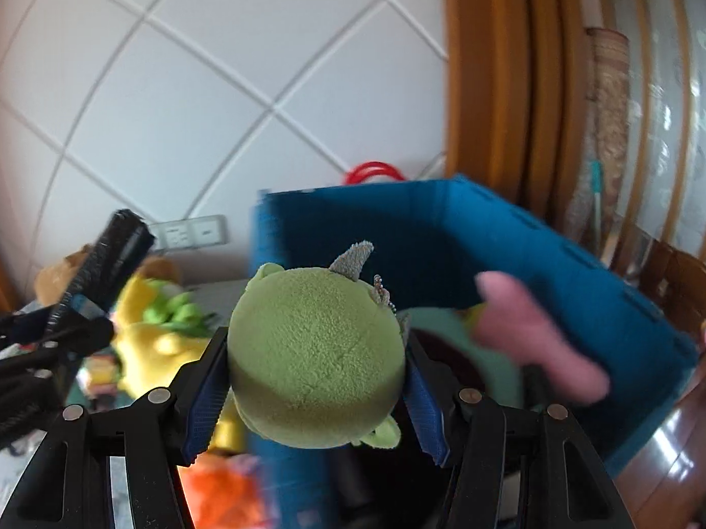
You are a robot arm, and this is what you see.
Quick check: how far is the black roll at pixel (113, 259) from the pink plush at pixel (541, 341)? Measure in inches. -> 16.3 inches.
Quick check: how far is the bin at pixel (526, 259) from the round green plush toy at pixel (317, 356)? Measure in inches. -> 17.8 inches.
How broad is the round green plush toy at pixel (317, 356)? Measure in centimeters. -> 5.7 centimeters.
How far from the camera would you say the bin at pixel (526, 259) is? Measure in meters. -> 0.404 meters.
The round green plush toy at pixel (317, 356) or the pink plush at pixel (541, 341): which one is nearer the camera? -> The round green plush toy.
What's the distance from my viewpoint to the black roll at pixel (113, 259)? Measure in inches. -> 6.2 inches.
